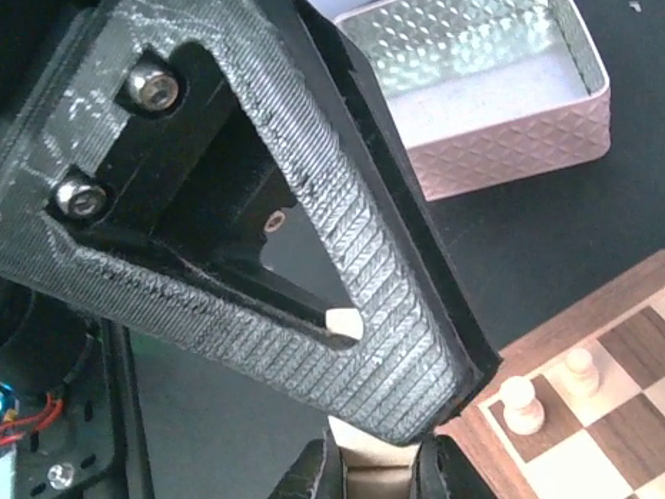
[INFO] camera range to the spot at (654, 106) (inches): 13.7
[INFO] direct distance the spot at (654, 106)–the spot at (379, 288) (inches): 13.7
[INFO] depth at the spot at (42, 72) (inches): 3.6
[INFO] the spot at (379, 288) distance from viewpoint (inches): 3.1
